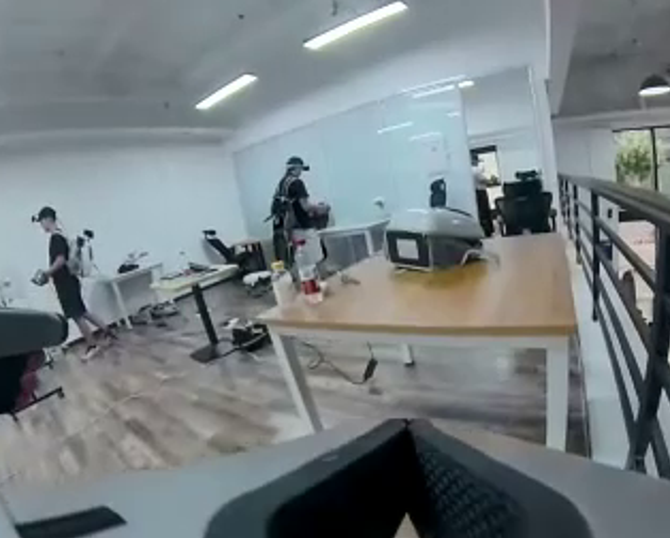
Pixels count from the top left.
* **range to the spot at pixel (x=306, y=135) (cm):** 503
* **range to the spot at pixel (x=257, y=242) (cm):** 564
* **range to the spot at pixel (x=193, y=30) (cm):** 375
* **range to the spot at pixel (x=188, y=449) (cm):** 170
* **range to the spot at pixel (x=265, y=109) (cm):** 539
